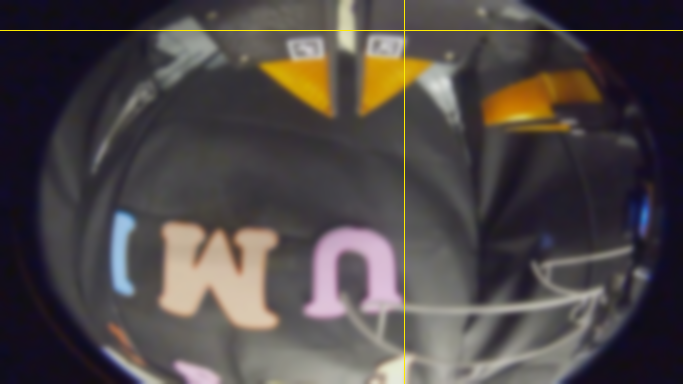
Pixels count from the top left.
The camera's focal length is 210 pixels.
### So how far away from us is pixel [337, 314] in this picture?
19.4 inches

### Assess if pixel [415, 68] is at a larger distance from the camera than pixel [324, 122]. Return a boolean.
false

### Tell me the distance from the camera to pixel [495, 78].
22.9 inches

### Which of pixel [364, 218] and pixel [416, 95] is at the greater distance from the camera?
pixel [416, 95]

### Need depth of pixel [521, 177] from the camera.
20.2 inches

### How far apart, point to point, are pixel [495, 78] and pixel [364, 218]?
35.7 inches

